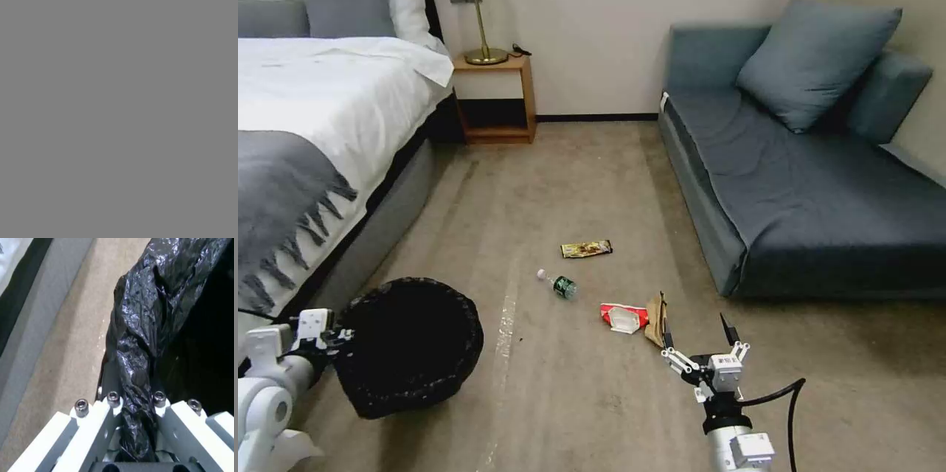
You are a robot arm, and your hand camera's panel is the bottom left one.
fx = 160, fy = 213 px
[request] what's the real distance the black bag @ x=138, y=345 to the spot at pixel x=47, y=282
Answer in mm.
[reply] 504mm
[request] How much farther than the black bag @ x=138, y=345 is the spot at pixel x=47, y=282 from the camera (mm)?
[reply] 408mm
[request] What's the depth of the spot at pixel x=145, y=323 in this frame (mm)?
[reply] 106mm
